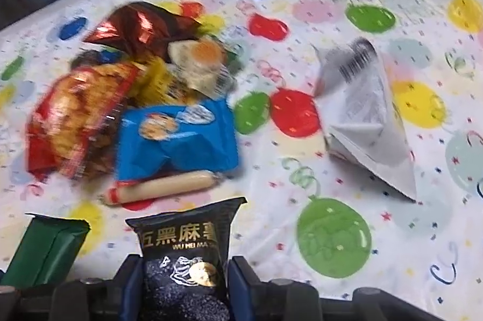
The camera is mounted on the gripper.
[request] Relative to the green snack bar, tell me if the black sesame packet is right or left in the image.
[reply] right
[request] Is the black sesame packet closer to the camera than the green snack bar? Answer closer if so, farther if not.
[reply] closer
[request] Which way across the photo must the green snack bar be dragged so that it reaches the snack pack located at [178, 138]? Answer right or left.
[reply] right
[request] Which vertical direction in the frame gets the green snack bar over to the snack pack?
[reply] up
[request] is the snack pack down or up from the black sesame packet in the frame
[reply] up
